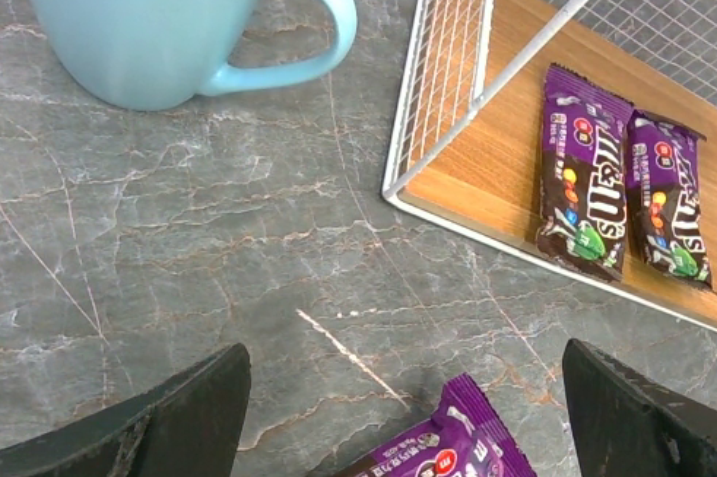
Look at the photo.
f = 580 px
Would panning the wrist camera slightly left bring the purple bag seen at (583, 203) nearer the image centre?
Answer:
no
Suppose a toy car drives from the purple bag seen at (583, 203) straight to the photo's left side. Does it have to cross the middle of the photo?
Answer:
yes
